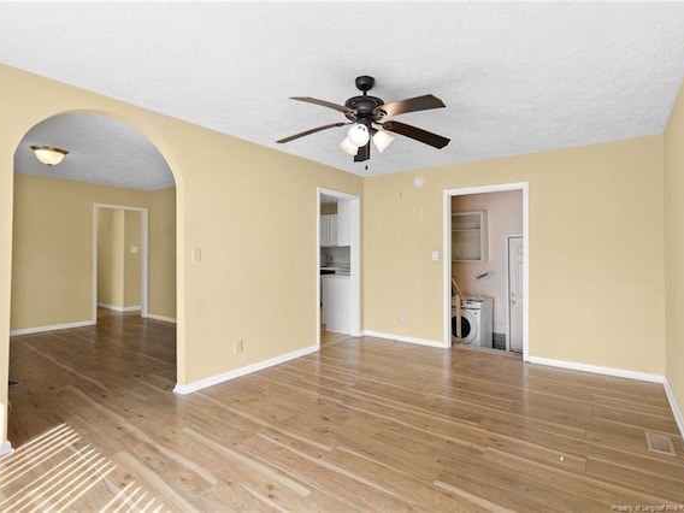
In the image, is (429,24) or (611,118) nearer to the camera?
(429,24)

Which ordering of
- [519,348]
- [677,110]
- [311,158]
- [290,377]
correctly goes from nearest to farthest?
1. [677,110]
2. [290,377]
3. [311,158]
4. [519,348]

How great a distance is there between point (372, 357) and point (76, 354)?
364 cm

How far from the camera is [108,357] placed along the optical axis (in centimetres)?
445

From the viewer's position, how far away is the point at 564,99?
2.67m

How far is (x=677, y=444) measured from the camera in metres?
2.29

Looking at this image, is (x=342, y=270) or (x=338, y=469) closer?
(x=338, y=469)

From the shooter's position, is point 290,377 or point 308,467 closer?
point 308,467

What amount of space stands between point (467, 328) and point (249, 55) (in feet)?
15.8

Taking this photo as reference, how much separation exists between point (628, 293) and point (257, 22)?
158 inches

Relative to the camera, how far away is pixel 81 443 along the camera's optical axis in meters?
2.46

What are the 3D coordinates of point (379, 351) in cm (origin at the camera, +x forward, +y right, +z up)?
(464, 49, -121)

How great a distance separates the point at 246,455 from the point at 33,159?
16.5 ft

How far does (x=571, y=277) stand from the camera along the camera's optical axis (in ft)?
12.6

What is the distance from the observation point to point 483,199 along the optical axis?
5808mm

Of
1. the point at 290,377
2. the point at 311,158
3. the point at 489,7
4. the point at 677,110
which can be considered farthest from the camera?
the point at 311,158

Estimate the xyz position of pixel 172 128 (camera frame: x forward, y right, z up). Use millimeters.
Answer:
(3198, -1458, 1109)

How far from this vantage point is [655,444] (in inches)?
90.7

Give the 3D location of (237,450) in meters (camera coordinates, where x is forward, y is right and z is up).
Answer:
(2.35, -0.66, -1.24)

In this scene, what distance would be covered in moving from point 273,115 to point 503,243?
164 inches

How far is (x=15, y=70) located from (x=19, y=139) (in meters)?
0.42

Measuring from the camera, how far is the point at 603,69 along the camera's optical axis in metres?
2.23

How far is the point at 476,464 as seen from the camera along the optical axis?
2143 millimetres
